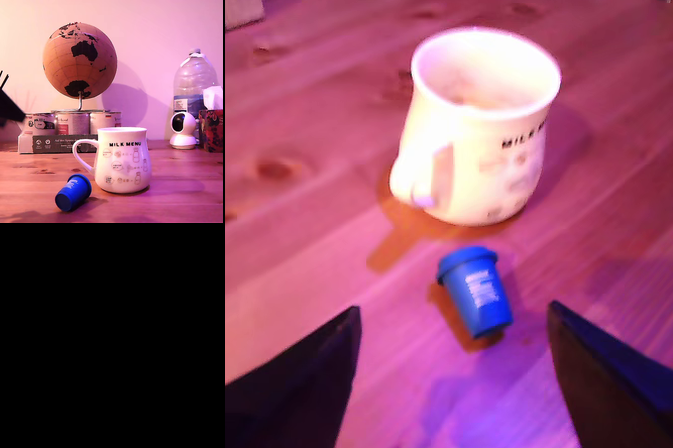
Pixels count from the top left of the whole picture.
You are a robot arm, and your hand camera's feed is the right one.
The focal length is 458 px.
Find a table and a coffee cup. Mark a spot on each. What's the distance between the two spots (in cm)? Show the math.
Table: pixel (260, 233), depth ≈ 28.0 cm
Coffee cup: pixel (476, 122), depth ≈ 22.9 cm
Gap in the image plane ≈ 13.9 cm
Depth gap = 28.0 − 22.9 = 5.1 cm
Straight-line distance = √(gap in the image plane² + depth gap²) = √(13.9² + 5.1²) = 14.8 cm
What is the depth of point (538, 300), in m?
0.264
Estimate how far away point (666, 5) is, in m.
0.523
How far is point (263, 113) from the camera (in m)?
0.351
